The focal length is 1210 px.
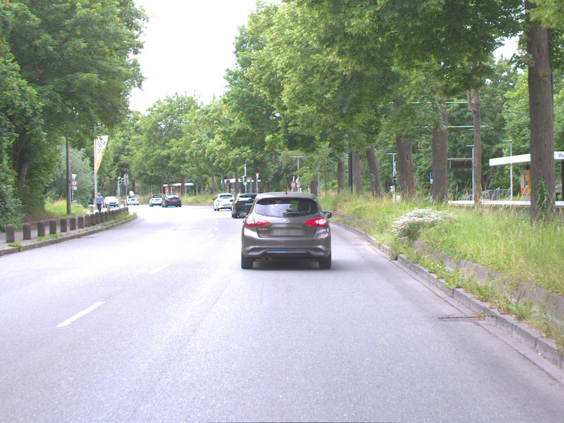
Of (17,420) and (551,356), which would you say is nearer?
(17,420)

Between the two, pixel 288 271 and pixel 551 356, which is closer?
pixel 551 356

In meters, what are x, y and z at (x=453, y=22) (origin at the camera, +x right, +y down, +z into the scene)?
(3.68, -4.03, 25.83)

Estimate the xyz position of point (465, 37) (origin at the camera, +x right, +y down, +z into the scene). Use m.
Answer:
(4.00, -3.76, 26.20)

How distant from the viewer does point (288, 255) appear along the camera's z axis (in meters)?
22.5

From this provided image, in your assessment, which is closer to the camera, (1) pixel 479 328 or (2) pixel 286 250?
(1) pixel 479 328

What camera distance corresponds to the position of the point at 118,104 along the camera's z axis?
56.8 m

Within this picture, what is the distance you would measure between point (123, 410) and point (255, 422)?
3.58 ft

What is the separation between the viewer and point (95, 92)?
174 feet

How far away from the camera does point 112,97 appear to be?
5662cm

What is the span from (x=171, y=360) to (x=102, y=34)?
44.2 m

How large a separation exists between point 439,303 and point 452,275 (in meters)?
2.47

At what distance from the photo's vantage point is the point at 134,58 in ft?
194

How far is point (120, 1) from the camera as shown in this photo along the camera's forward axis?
55.9m

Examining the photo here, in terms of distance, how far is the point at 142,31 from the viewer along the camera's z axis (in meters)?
58.2

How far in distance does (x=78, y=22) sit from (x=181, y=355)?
142 feet

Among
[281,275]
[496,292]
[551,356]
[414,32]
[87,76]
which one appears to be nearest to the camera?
[551,356]

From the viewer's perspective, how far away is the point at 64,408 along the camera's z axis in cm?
864

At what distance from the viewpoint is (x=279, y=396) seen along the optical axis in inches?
361

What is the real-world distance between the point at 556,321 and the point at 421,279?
994cm

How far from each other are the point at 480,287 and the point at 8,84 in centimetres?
2748

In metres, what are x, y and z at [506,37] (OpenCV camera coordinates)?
(5.06, -3.89, 27.13)

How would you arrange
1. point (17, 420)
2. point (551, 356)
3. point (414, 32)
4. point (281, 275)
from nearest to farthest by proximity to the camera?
1. point (17, 420)
2. point (551, 356)
3. point (281, 275)
4. point (414, 32)
